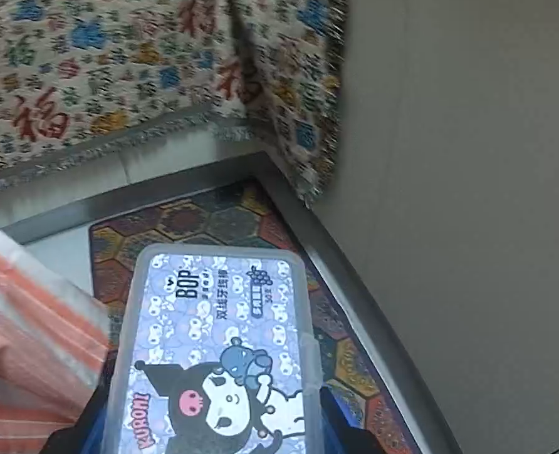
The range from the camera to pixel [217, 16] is 0.677 m.
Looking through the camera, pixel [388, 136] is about 0.521 m away.
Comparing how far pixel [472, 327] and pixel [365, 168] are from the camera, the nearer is pixel [472, 327].
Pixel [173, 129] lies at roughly 0.862 m from the camera.
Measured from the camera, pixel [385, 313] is 0.637 m away.
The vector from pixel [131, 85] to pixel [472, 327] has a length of 0.756 m.
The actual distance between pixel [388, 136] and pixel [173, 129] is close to 0.531 m.
